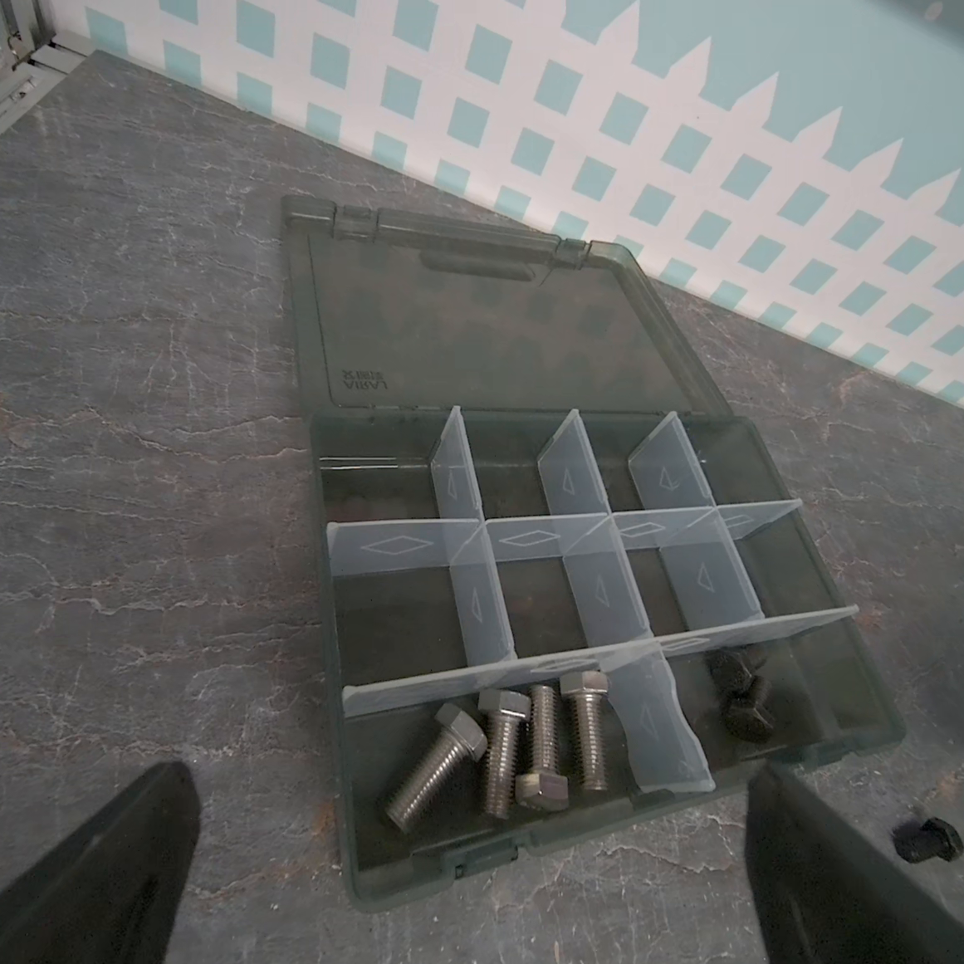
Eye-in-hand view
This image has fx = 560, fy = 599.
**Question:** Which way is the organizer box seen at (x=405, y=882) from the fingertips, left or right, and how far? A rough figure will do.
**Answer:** It comes to 0.02 m to the left.

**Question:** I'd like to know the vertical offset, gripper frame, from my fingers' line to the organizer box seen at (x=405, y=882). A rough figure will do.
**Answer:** Roughly 0.12 m down.

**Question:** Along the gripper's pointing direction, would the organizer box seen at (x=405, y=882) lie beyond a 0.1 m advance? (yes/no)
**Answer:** No

